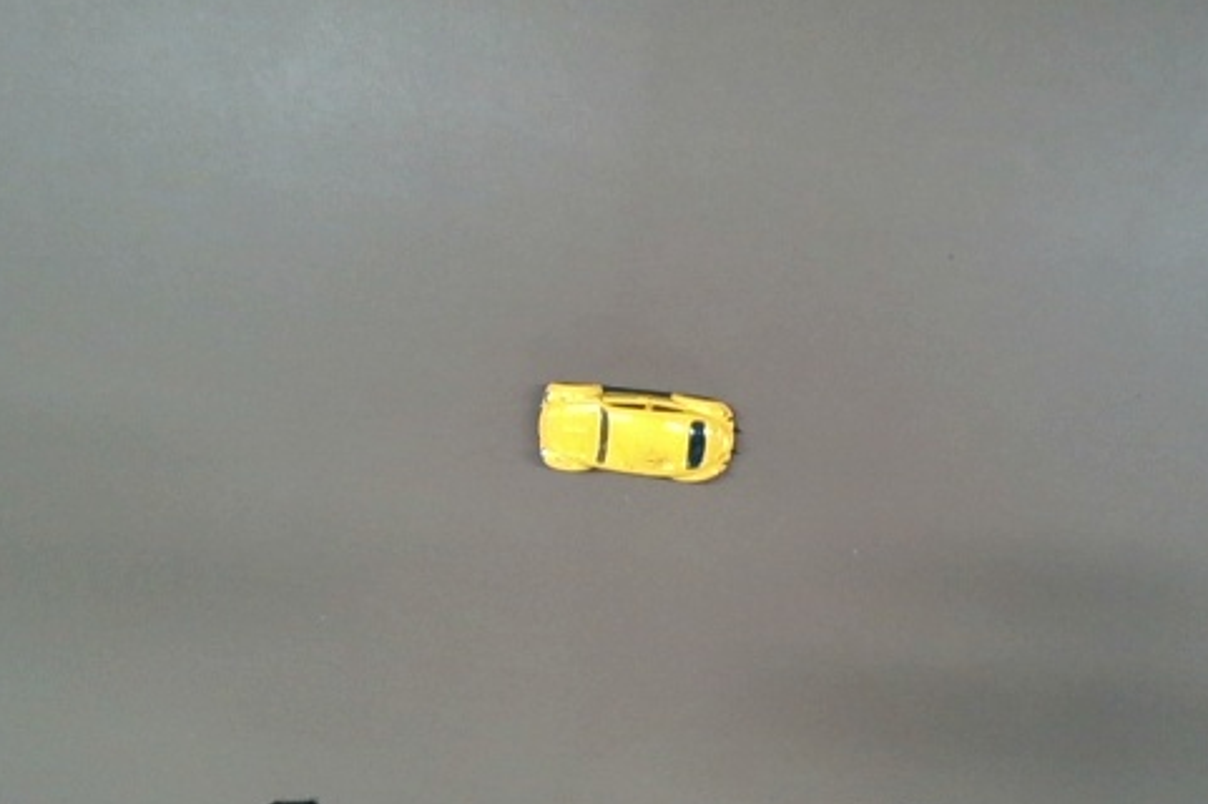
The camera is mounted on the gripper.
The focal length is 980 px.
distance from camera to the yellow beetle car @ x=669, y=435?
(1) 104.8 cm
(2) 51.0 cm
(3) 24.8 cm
2

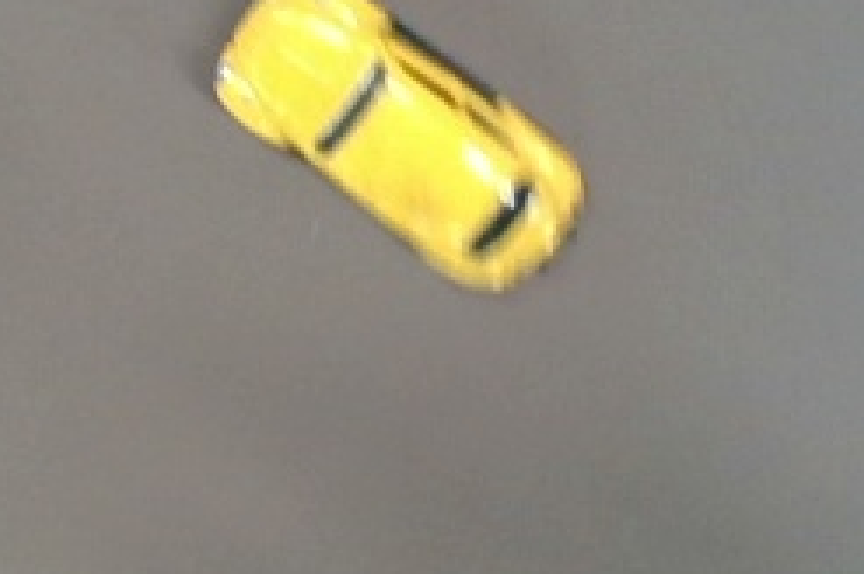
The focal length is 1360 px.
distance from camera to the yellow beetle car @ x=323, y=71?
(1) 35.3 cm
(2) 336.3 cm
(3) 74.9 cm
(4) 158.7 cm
1

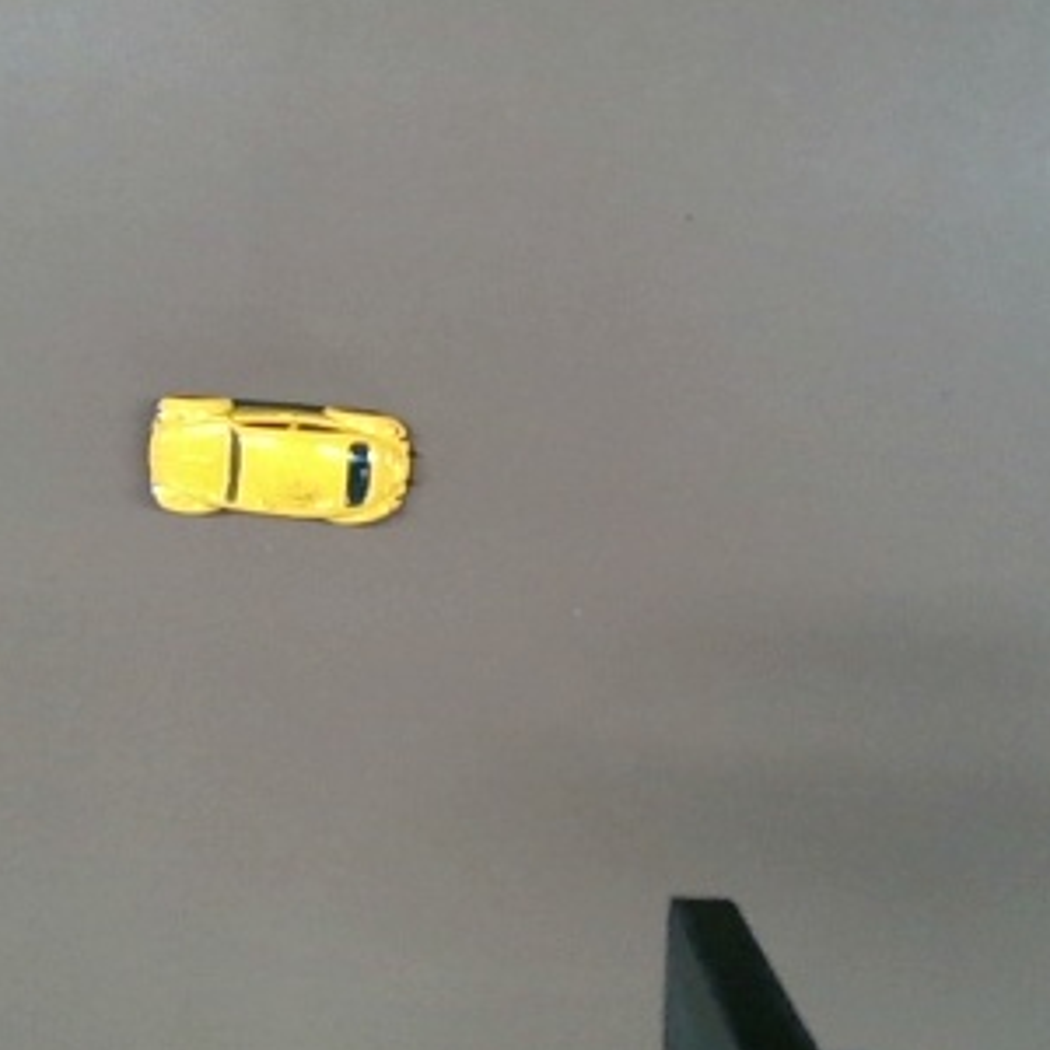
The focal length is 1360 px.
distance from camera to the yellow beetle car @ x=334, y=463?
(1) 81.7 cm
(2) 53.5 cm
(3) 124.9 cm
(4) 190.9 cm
2

